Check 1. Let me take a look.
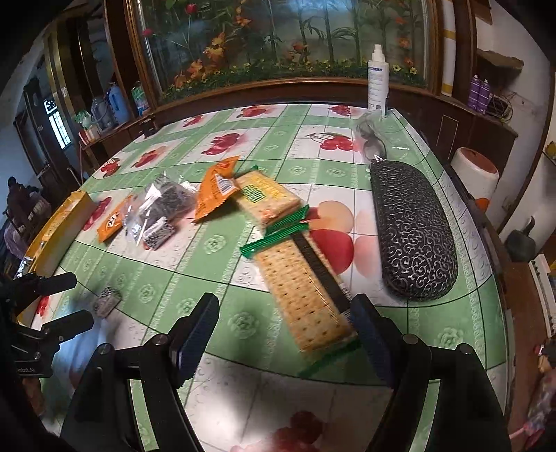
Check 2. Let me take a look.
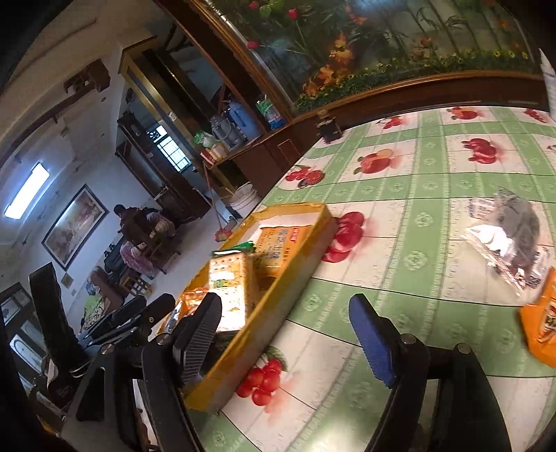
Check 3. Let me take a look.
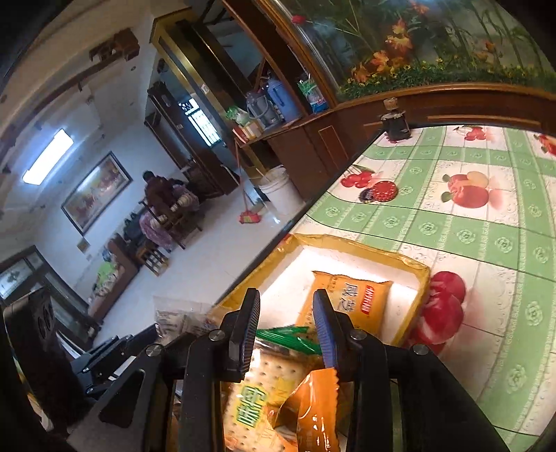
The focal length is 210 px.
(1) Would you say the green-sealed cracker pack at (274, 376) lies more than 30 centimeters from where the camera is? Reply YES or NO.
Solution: NO
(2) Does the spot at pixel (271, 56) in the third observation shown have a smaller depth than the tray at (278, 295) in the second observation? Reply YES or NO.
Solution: NO
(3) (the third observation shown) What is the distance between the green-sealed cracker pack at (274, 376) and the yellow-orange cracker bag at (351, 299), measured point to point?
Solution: 9.2 centimeters
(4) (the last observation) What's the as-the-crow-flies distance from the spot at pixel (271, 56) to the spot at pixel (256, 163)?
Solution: 111.9 centimeters
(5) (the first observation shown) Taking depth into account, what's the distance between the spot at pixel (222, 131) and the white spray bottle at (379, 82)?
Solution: 34.5 centimeters
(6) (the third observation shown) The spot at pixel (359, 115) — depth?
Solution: 102.5 centimeters
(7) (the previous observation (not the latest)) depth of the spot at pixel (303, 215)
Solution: 30.4 centimeters
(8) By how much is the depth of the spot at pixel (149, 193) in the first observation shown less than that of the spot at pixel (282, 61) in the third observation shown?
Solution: 85.5 centimeters
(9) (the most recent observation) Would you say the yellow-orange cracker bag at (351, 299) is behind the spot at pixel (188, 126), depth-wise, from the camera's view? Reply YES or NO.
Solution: NO
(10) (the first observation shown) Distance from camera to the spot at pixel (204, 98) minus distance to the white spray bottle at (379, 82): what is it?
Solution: 70.8 centimeters
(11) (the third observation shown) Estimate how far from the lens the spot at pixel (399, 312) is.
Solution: 15.9 centimeters
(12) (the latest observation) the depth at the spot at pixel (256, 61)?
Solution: 333.7 centimeters
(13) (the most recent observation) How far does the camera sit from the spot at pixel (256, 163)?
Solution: 202.3 centimeters
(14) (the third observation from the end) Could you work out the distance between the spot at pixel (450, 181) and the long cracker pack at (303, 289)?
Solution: 18.3 centimeters
